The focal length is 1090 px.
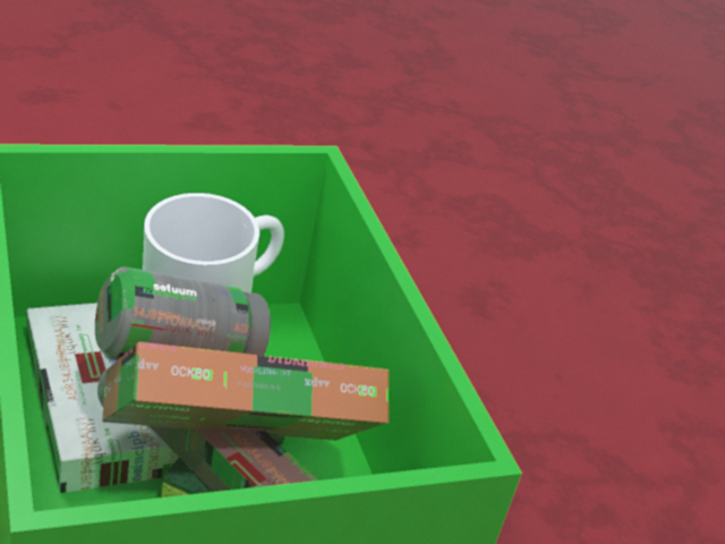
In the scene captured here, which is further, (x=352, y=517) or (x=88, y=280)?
(x=88, y=280)

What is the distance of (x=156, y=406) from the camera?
27.49 inches

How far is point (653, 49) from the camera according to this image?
179.6 cm

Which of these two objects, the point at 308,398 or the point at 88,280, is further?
the point at 88,280

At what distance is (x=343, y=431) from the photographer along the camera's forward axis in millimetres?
788

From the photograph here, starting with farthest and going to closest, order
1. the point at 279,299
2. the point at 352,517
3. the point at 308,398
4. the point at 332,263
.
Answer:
the point at 279,299, the point at 332,263, the point at 308,398, the point at 352,517

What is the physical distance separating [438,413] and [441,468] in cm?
9.6

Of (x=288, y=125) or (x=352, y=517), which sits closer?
(x=352, y=517)

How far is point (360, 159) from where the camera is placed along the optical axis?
131.0 cm

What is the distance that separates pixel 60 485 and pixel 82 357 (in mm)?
118

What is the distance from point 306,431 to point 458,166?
0.626 meters

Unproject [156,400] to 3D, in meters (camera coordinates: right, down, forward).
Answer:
(-0.130, 0.081, 0.686)

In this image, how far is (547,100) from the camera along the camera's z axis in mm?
1552

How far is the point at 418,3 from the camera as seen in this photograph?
1770mm

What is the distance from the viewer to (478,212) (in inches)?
49.53

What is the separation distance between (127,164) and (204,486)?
0.280 m

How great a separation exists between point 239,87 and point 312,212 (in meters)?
0.471

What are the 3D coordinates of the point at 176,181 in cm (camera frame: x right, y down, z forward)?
(-15.9, -7.7, 92.5)

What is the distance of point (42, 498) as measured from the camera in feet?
2.620

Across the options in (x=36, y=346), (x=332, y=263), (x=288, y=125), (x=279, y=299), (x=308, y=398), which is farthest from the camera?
(x=288, y=125)

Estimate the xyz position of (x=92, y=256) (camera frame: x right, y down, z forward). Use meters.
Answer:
(-0.235, -0.013, 0.944)

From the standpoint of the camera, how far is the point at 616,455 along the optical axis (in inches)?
37.70

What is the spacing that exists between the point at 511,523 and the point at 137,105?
719 millimetres
